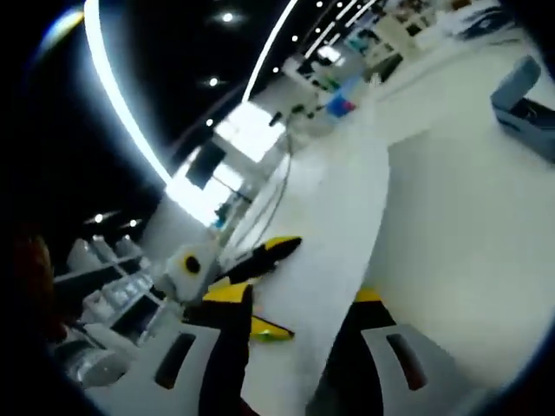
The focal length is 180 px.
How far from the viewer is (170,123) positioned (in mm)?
2876

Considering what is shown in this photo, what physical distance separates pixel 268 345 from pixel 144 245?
505.0 cm

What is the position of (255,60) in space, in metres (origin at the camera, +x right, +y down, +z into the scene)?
(-0.866, -3.695, 3.701)

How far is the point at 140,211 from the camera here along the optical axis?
3.392 meters

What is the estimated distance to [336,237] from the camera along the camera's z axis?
0.182 metres

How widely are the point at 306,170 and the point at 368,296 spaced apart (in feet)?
1.315

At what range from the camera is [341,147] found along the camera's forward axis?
1.135ft

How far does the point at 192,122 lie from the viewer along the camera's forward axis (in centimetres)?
355.5

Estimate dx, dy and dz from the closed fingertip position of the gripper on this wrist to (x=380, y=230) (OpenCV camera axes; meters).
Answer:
(0.062, -0.033, 0.007)

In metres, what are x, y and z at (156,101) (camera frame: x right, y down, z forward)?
(-2.142, -1.627, 2.082)

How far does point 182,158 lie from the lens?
160.76 inches

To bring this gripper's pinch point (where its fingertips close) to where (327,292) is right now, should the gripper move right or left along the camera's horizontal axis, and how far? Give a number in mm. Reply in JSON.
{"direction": "right", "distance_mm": 21}

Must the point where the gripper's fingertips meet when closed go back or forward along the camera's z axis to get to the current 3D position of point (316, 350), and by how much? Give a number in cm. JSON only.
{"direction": "back", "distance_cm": 2.6}

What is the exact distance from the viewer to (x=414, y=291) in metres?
0.077

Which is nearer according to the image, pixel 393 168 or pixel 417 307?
pixel 417 307

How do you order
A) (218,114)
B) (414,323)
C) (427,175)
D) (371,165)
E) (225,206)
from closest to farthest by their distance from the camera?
(414,323) → (427,175) → (371,165) → (225,206) → (218,114)

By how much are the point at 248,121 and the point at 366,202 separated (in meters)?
5.252

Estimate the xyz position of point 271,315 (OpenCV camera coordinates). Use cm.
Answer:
(-1.9, 13.0, 18.3)

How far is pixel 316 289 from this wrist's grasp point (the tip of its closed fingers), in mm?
39

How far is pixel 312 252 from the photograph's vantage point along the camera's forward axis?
0.203 m

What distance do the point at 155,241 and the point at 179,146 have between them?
2392mm

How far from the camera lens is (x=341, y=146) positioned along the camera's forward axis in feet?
1.144

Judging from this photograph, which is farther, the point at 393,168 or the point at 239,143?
the point at 239,143

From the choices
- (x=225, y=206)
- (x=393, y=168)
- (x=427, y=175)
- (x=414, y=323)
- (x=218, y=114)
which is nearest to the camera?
(x=414, y=323)

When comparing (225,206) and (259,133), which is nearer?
(225,206)

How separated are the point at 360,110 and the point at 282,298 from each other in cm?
42.9

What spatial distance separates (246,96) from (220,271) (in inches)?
224.89
